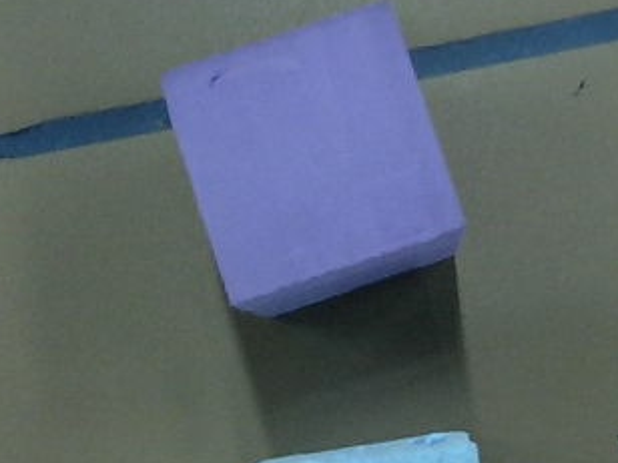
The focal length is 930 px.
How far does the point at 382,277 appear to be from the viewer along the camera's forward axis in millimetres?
268

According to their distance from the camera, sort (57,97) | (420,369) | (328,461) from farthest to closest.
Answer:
(57,97), (420,369), (328,461)

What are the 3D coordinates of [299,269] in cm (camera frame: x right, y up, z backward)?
(-0.2, -0.9, -22.1)

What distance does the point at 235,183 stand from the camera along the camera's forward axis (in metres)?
0.225

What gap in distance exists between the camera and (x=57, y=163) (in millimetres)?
293

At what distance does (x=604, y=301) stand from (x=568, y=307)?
0.036 feet

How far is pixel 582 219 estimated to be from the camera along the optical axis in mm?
275

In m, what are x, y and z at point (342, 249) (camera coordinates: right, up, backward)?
(0.008, -0.004, -0.221)

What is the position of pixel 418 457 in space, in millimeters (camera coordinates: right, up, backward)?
(25, -53, -213)

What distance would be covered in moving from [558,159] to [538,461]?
3.58 inches

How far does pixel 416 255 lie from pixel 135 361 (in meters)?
0.095

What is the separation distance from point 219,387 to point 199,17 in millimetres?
115

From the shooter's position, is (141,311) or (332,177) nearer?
(332,177)

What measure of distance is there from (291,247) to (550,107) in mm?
106

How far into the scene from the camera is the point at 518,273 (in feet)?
0.900

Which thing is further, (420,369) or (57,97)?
(57,97)

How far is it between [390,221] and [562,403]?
0.091 m

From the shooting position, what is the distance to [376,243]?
220mm

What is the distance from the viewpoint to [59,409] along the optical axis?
0.283m

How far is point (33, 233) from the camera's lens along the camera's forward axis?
29.1 cm

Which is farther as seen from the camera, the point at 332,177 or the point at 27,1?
the point at 27,1

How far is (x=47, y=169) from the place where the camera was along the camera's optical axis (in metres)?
0.294

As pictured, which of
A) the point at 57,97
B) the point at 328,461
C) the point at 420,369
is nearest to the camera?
the point at 328,461
